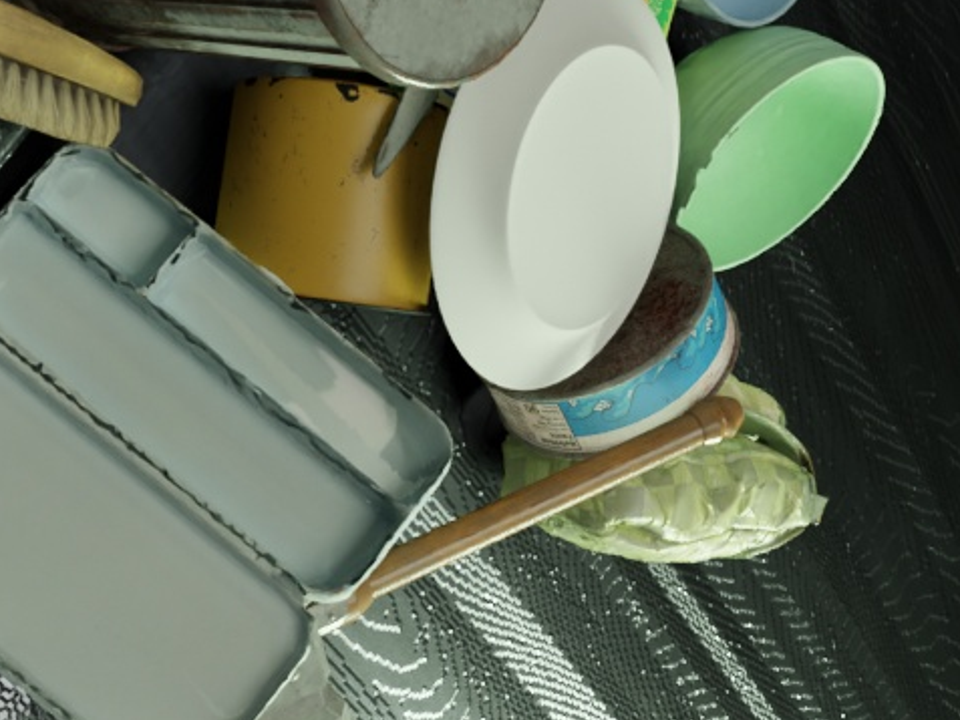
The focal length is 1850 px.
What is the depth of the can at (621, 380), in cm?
93.0
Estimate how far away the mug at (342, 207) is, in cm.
80.9
